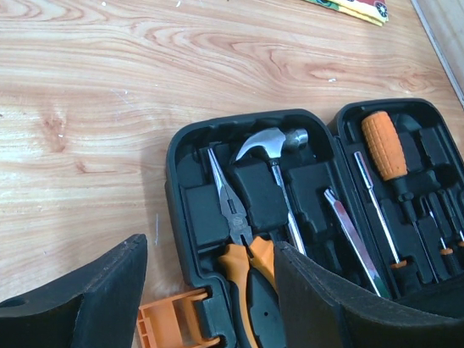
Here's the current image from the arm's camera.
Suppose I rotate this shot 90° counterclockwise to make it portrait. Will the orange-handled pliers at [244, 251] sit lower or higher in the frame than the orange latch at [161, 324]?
higher

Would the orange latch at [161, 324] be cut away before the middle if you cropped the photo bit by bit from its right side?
no

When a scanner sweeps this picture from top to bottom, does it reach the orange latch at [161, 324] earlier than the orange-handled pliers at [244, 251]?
no

